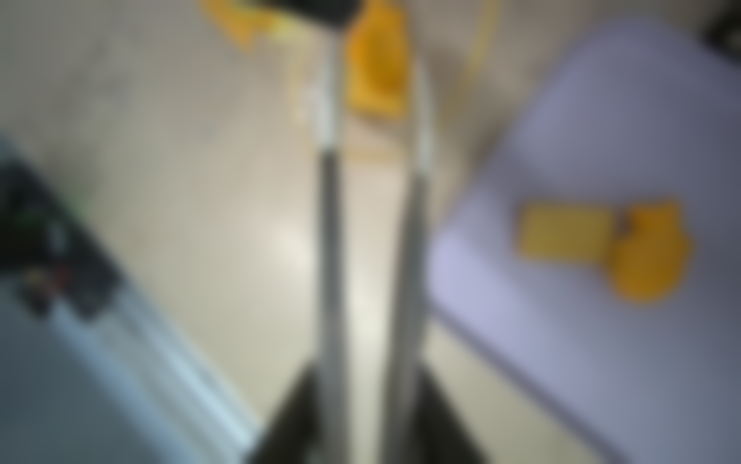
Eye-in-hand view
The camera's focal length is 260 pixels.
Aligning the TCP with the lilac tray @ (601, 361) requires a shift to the right.
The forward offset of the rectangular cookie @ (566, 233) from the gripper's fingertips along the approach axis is 9.8 cm.
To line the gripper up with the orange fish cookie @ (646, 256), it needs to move 17.3 cm right.
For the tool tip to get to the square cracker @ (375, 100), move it 0.4 cm right, 8.2 cm up and 13.9 cm forward.
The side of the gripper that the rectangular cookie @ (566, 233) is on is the right.
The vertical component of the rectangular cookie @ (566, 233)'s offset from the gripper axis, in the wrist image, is 0.6 cm up.
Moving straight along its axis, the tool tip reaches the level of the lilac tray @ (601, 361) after 6.8 cm.
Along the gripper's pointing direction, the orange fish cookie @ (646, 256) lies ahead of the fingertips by 7.7 cm.
